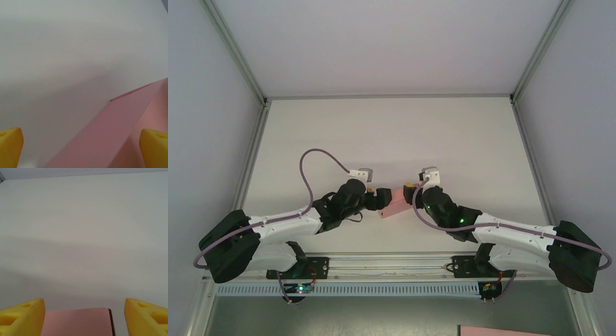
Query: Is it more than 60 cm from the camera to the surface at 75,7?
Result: No
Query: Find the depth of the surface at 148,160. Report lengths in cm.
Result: 8.6 cm
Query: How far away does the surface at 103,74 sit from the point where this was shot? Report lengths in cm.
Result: 25.3 cm
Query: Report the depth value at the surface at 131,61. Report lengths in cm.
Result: 31.3 cm
